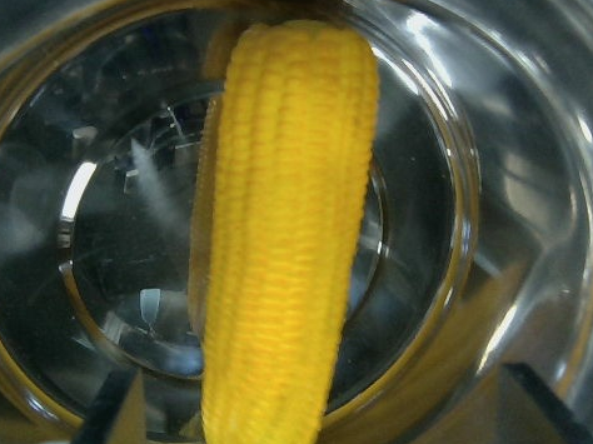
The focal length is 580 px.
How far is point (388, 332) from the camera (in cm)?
25.2
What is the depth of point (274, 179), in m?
0.158
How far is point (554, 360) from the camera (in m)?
0.190
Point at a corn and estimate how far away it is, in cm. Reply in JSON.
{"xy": [293, 153], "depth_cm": 15.6}
